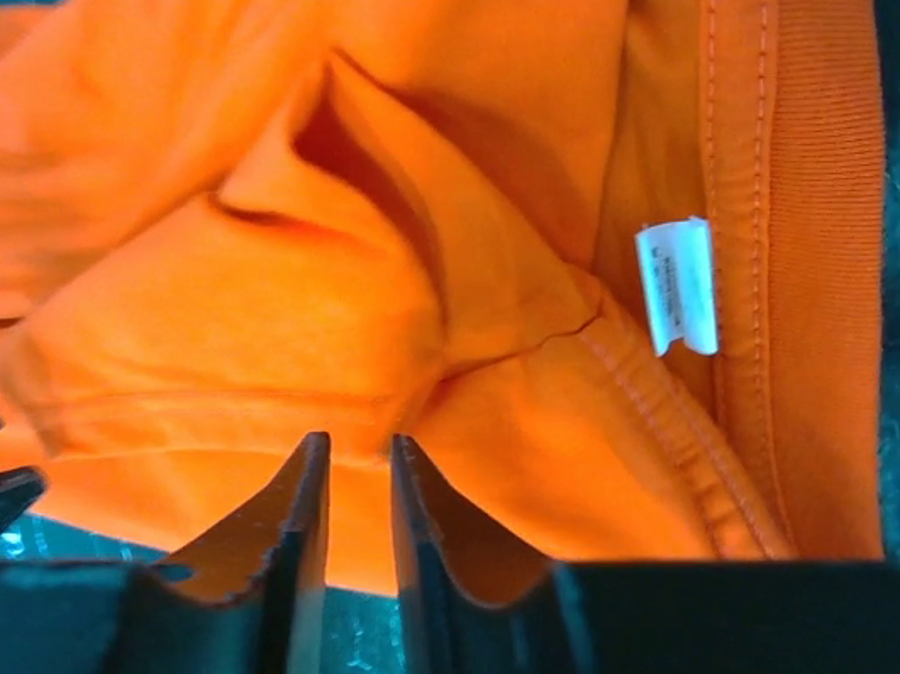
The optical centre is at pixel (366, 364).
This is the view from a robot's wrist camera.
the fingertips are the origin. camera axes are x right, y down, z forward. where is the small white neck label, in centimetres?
[6.3, -4.2, -1.9]
